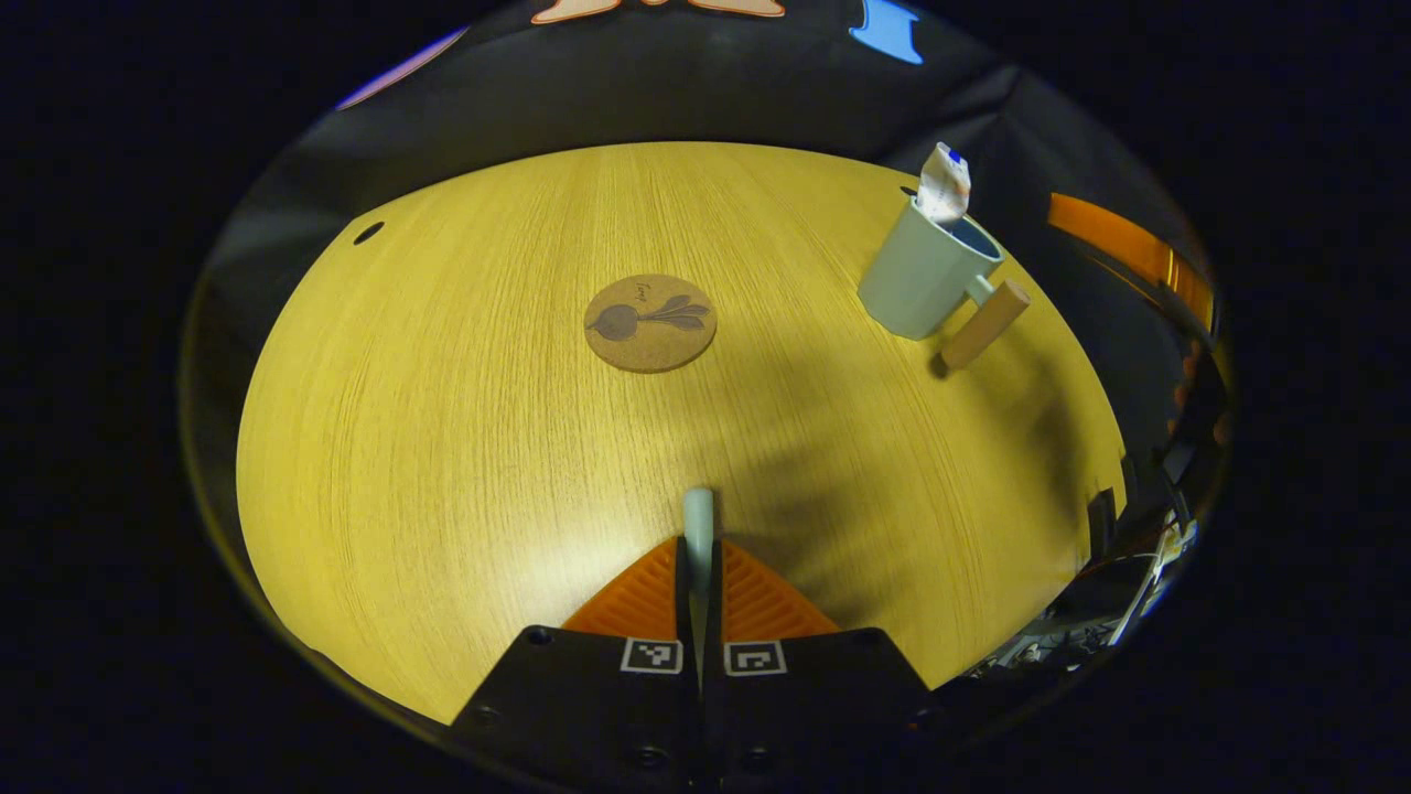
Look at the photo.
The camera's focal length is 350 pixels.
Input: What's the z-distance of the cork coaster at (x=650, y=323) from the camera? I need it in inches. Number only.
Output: 7.9
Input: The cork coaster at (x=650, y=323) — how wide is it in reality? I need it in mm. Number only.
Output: 80
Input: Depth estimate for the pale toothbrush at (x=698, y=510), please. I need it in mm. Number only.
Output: 146
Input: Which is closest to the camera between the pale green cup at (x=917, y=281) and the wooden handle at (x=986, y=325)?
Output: wooden handle
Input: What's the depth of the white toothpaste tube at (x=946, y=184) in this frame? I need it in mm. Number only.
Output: 148
